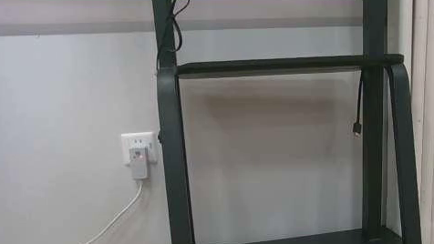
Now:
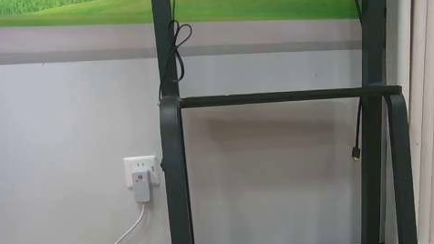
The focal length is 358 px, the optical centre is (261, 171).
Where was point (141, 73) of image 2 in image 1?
[139, 48]
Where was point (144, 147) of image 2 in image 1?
[141, 123]
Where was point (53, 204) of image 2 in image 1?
[49, 180]
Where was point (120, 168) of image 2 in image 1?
[117, 145]
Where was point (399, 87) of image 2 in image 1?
[401, 56]
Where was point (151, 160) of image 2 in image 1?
[149, 137]
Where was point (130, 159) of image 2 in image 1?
[128, 136]
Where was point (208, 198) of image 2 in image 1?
[207, 176]
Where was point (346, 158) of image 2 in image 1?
[347, 137]
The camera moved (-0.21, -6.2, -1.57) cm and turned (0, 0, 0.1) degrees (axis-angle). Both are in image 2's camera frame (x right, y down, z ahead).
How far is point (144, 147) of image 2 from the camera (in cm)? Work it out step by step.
Match in image 1: (141, 123)
Lens distortion: small
Without the rotation = (141, 123) rotated by (0, 0, -0.1) degrees = (141, 123)
Shift in y = 123 - 147 = -24 px
Pixels from centre = 123 - 171 = -48 px
Depth = (focal length * move down - pixels from centre * move ahead) / shift = (358 * (-6.2) - (-48) * (-1.57)) / (-24) = (-2219.6 - 75.36) / (-24) = -2294.96 / (-24) = 95.6 cm
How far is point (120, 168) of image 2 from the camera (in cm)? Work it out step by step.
Match in image 1: (117, 145)
Lens distortion: small
Without the rotation = (117, 145) rotated by (0, 0, -0.1) degrees = (117, 145)
Shift in y = 145 - 168 = -23 px
Pixels from centre = 145 - 171 = -26 px
Depth = (focal length * move down - pixels from centre * move ahead) / shift = (358 * (-6.2) - (-26) * (-1.57)) / (-23) = (-2219.6 - 40.82) / (-23) = -2260.42 / (-23) = 98.3 cm
